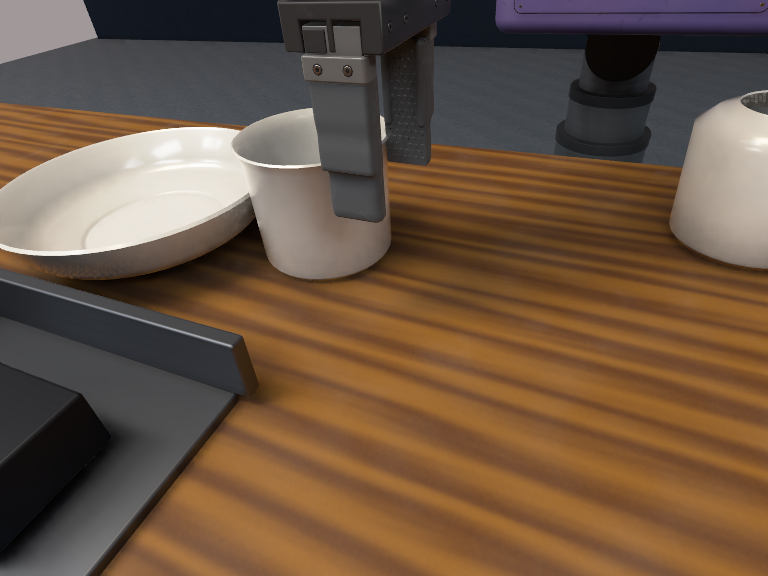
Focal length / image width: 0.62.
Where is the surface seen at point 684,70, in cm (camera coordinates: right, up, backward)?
(196.8, 142.4, -314.7)

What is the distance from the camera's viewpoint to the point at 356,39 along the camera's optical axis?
7.88 inches

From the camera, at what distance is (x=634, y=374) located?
259 millimetres

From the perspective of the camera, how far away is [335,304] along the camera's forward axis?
1.057ft

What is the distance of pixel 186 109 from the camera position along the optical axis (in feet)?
10.472

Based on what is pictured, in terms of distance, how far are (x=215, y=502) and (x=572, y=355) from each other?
0.657 ft

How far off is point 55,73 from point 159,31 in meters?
1.317

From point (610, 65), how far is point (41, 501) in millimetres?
760

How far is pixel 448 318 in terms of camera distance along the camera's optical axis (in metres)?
0.304

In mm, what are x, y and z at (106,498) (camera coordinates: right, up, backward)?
(-125, -95, -216)

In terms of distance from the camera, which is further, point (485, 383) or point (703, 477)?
point (485, 383)

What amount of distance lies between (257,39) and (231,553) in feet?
17.638

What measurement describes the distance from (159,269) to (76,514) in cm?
16.9

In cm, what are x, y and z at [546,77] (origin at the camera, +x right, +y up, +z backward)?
(109.1, 141.3, -322.5)

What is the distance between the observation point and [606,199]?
408 mm

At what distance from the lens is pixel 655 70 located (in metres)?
3.188

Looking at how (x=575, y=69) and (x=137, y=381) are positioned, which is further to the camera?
(x=575, y=69)

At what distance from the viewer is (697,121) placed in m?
0.319

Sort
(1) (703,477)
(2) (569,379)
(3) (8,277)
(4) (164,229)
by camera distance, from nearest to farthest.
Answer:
(1) (703,477)
(2) (569,379)
(3) (8,277)
(4) (164,229)

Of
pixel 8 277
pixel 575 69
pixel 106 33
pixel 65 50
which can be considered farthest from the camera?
pixel 106 33

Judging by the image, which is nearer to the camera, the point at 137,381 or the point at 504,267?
the point at 137,381

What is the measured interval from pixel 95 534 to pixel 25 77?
542.5 centimetres

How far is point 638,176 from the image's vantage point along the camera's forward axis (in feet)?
1.434
